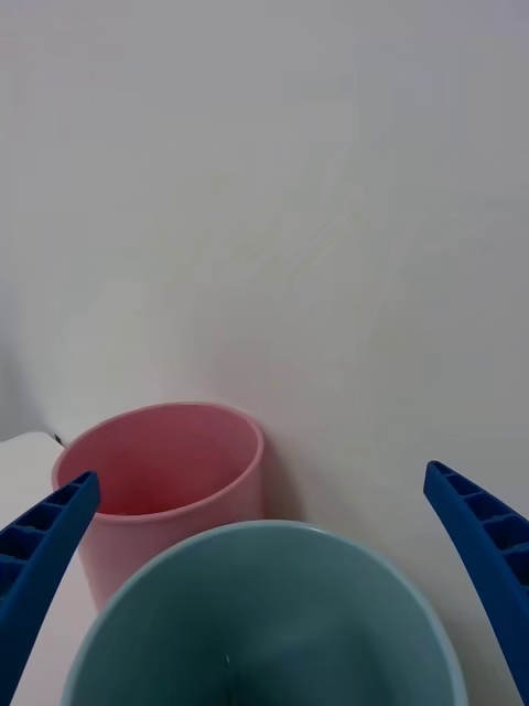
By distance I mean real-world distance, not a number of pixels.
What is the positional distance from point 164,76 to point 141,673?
39.6cm

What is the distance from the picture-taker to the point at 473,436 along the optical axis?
25.2 cm

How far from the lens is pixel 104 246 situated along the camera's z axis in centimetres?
47.0

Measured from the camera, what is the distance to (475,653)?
0.30 m

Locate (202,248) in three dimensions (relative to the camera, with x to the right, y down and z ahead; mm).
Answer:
(-48, -90, 362)

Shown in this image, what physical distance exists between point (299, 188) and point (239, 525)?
21.6 cm

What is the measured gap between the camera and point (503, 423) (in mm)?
238

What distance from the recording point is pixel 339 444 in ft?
1.07

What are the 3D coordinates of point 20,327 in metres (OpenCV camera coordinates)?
(-0.416, -0.051, 0.748)

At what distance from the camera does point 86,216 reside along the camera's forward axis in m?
0.47

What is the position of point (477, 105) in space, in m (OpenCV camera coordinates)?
(0.102, -0.117, 0.200)

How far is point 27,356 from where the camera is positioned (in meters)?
0.78

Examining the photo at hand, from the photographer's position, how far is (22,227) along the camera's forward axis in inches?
23.82

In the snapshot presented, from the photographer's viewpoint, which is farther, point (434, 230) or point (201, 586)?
point (201, 586)

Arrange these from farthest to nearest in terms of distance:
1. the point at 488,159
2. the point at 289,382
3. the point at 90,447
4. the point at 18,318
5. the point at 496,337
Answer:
the point at 18,318 > the point at 90,447 > the point at 289,382 > the point at 496,337 > the point at 488,159

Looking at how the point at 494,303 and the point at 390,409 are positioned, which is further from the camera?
the point at 390,409

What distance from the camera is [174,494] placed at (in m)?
0.45

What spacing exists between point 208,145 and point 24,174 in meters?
0.35

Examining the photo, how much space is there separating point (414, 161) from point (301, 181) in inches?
2.97

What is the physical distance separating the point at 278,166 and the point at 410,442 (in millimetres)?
202

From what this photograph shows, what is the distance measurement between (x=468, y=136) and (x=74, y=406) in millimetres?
653

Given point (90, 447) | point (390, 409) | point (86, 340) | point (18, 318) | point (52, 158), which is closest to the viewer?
point (390, 409)

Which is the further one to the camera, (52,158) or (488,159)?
(52,158)
